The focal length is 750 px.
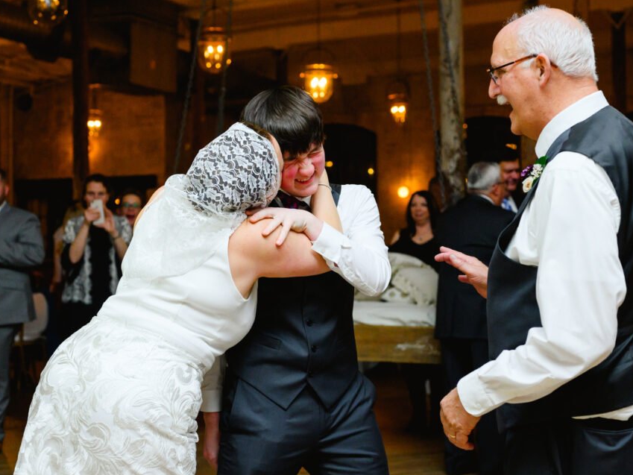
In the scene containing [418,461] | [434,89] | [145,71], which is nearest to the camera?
[418,461]

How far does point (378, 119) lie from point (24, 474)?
12174 millimetres

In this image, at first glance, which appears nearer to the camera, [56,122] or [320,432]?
[320,432]

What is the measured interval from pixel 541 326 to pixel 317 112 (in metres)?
0.75

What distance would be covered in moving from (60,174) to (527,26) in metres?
14.3

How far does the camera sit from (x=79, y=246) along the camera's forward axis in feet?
17.2

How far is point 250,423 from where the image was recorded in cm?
186

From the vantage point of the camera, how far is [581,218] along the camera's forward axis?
1401mm

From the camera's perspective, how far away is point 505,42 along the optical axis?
5.28 ft

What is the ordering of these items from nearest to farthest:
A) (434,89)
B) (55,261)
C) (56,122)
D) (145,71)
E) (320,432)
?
(320,432) < (55,261) < (145,71) < (434,89) < (56,122)

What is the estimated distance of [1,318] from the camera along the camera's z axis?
4.89 metres

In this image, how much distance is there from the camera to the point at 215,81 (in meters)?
12.2

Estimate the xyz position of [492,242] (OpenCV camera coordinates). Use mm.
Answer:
(988, 29, 4219)

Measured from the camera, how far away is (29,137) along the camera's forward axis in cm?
1520

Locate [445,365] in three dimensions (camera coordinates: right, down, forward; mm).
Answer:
(767, 758, 4464)

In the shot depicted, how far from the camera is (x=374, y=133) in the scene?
13546mm

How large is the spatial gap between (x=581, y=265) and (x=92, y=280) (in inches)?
174

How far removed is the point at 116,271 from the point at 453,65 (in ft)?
9.02

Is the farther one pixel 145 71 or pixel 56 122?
pixel 56 122

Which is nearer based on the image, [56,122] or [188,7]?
[188,7]

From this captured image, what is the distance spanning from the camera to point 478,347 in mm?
4275

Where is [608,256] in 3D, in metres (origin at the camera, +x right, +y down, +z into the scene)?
(0.54, 0.04, 1.39)

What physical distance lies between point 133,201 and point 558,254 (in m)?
5.25
